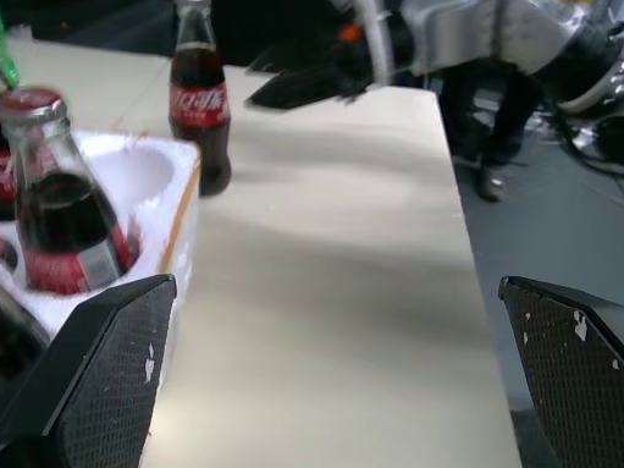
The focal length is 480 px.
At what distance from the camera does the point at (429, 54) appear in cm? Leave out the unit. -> 38.4
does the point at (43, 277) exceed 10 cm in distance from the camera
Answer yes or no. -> Yes.
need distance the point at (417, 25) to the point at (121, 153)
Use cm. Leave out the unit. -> 23.8
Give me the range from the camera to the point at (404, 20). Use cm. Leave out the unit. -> 37.5
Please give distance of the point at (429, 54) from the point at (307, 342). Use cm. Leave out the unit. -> 24.0
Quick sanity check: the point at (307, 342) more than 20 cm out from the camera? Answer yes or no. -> Yes.
